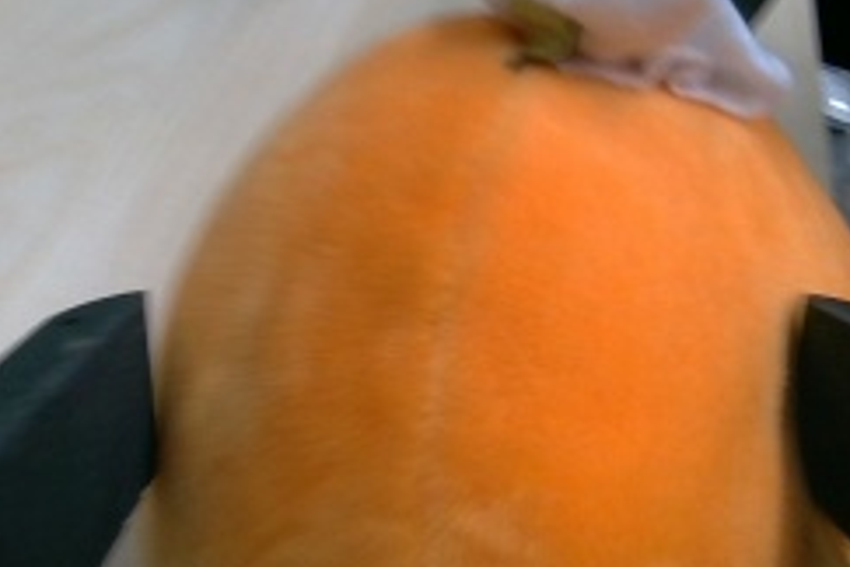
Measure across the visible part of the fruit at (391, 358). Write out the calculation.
Real size ~ 7.5 cm
Edge pixels: (162, 358), (785, 358)
Apparent size = 785 - 162 = 623 px
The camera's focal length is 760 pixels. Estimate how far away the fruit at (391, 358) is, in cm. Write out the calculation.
Depth = focal length * real size / apparent size = 760 * 7.5 / 623 = 9.1 cm
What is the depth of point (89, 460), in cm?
7.6
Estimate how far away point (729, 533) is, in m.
0.08
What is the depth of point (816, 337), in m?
0.09
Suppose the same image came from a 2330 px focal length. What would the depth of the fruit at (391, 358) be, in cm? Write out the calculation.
Depth = focal length * real size / apparent size = 2330 * 7.5 / 623 = 28.0 cm
